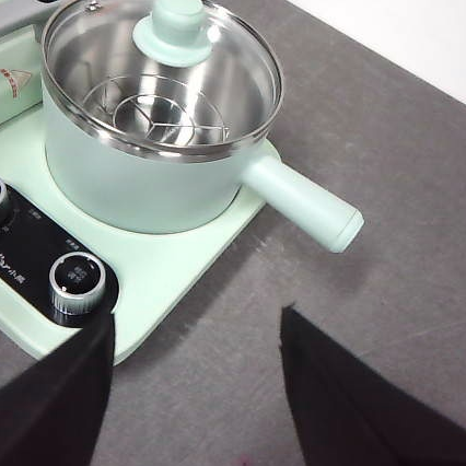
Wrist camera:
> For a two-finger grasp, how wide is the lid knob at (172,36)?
4.2cm
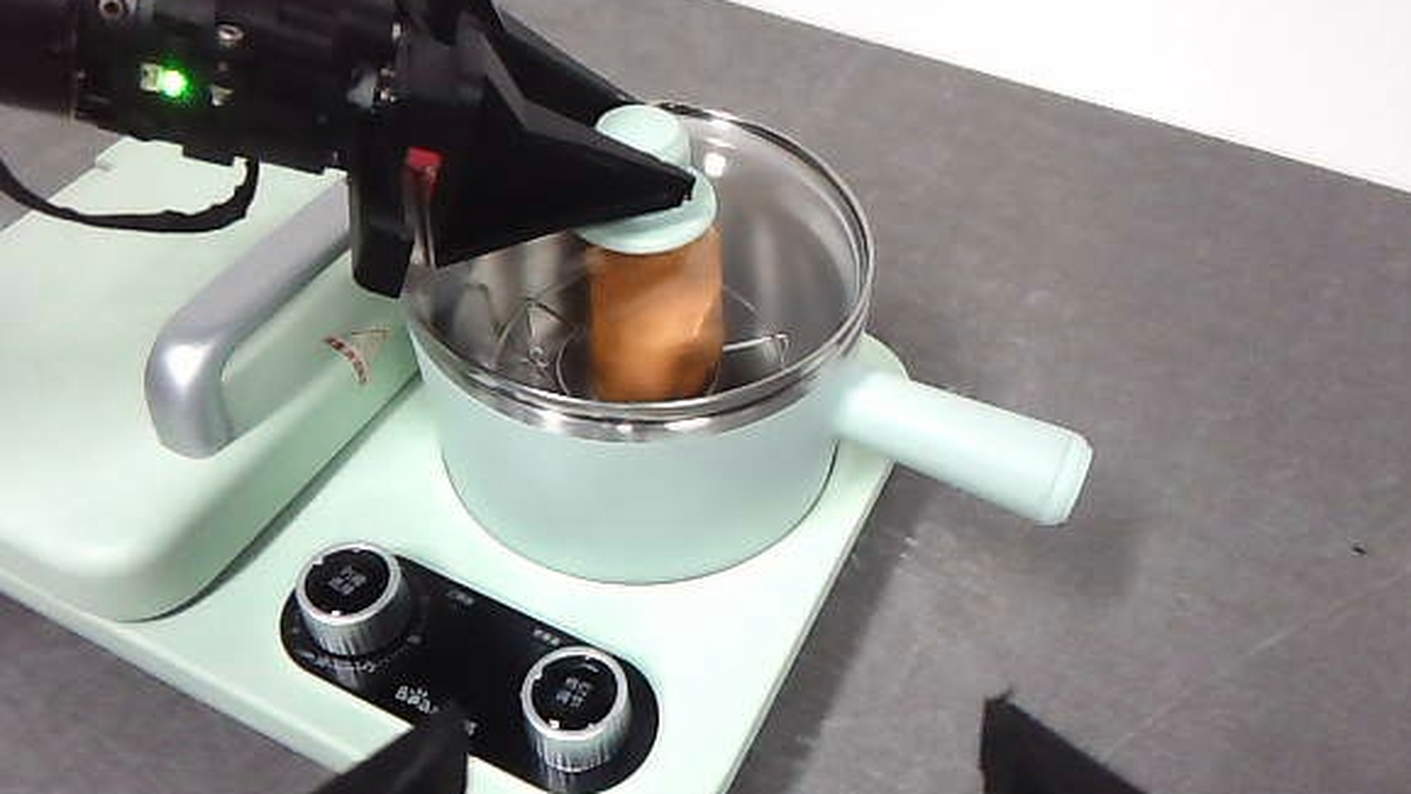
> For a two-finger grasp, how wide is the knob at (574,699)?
3.1cm
